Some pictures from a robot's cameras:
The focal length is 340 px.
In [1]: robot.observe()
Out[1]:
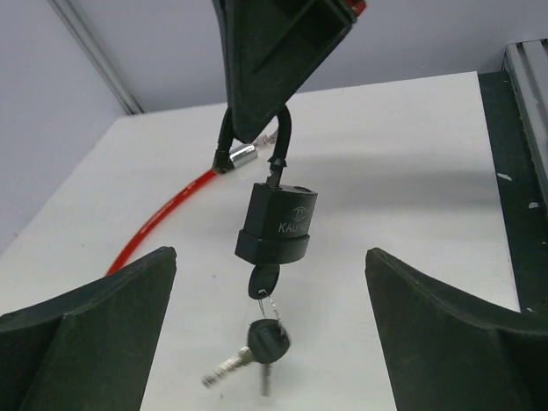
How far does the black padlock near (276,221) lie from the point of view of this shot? 0.20 metres
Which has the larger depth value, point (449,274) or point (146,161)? Point (146,161)
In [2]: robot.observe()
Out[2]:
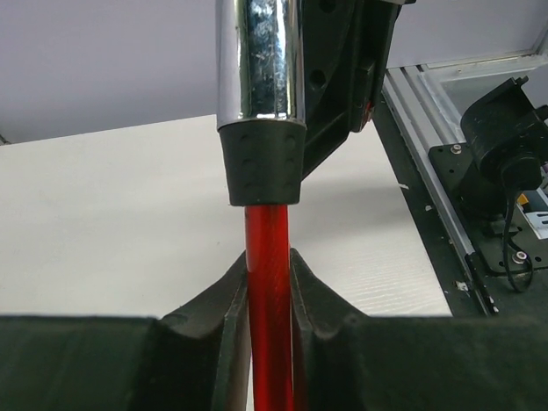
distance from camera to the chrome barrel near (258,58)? 0.09 metres
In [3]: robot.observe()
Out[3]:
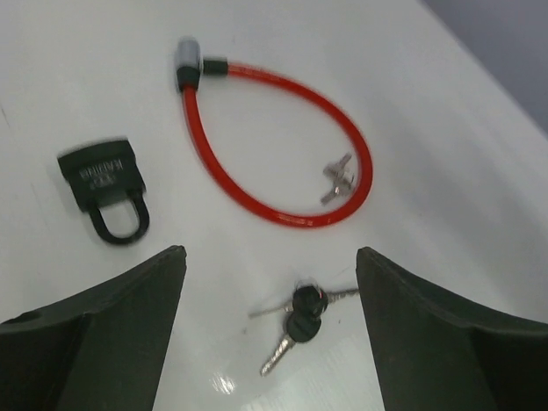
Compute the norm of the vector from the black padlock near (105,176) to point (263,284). 0.16 metres
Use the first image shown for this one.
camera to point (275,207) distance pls 0.20 metres
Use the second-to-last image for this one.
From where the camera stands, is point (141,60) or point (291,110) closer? Point (291,110)
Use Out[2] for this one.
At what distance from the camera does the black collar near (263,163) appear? 0.09 metres
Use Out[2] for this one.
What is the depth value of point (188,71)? 0.59 metres
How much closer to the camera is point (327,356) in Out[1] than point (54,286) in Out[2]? 0.13 metres
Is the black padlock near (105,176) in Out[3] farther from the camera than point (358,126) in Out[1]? No
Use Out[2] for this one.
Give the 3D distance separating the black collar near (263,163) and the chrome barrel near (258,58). 0.03 metres
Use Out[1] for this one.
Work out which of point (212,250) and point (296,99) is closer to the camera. Point (212,250)
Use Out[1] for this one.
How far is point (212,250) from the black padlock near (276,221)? 0.23 metres
